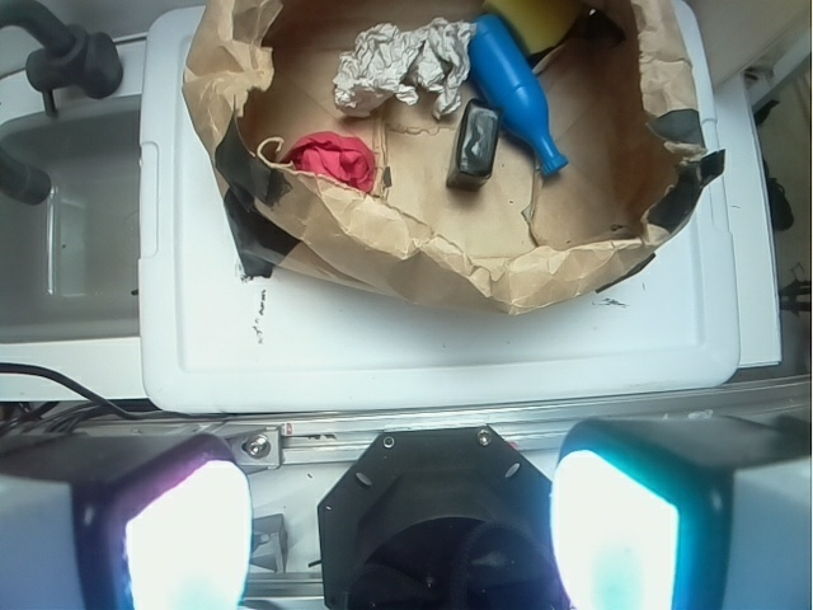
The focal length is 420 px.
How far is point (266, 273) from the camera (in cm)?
27.8
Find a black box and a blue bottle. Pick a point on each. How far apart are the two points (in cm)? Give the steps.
Black box: pixel (477, 142), depth ≈ 25.0 cm
Blue bottle: pixel (515, 87), depth ≈ 26.2 cm
Difference in the image plane ≈ 5.1 cm
Depth difference = 26.2 − 25.0 = 1.2 cm
Total distance = √(difference in the image plane² + depth difference²) = √(5.1² + 1.2²) = 5.2 cm
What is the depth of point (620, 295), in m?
0.28
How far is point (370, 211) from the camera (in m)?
0.18
